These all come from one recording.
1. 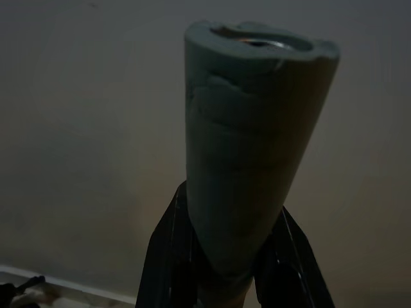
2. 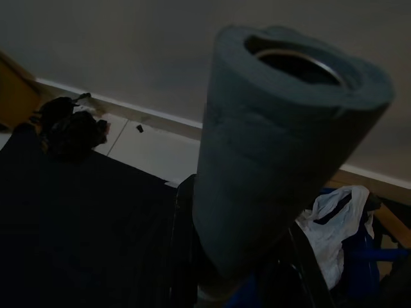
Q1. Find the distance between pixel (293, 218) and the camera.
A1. ~6 cm

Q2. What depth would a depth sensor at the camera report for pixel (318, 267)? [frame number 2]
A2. ~7 cm

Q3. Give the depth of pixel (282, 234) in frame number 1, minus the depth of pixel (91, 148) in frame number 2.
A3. -74 cm

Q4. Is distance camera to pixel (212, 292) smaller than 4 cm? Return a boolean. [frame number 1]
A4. false

